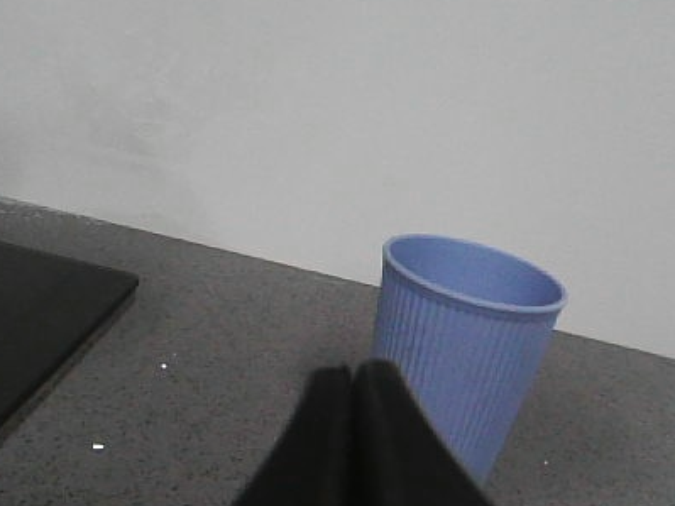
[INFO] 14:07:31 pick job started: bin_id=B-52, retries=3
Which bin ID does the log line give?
B-52
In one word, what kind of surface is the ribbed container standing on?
countertop
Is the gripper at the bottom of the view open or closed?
closed
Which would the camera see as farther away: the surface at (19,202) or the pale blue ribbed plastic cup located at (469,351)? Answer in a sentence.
The surface at (19,202) sits farther back.
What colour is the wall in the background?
white or light grey
